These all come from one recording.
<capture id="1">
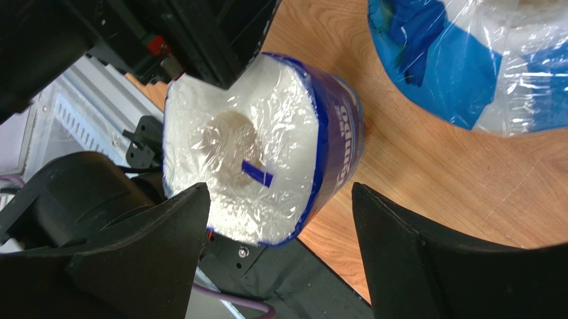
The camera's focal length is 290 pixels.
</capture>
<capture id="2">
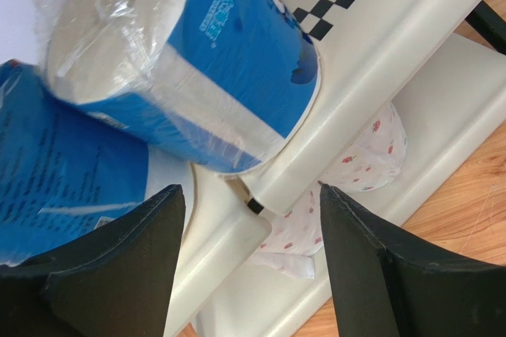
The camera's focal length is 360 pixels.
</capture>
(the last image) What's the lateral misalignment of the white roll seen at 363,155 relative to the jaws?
9.2 cm right.

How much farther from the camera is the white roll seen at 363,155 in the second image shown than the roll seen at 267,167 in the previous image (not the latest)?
15.2 cm.

